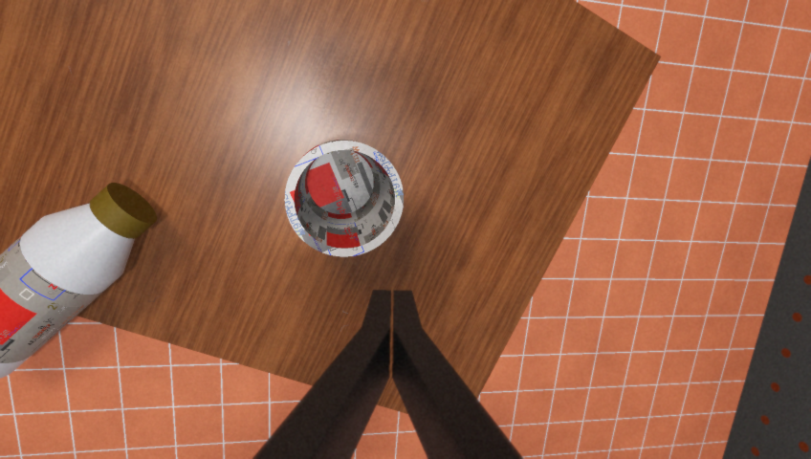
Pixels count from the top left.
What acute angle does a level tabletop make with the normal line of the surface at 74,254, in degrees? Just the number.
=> 65
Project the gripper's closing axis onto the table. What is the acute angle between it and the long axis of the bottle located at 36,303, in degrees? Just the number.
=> 41
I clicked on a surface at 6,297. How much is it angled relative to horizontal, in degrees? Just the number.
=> 9
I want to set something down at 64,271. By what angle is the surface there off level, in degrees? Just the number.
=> 13
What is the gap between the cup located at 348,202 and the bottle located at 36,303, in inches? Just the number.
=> 3.1
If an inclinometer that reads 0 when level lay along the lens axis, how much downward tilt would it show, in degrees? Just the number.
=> 72
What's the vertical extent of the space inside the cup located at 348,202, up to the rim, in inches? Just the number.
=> 2.5
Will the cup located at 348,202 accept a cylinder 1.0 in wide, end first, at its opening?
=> Yes
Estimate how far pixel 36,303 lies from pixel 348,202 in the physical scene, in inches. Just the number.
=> 6.8
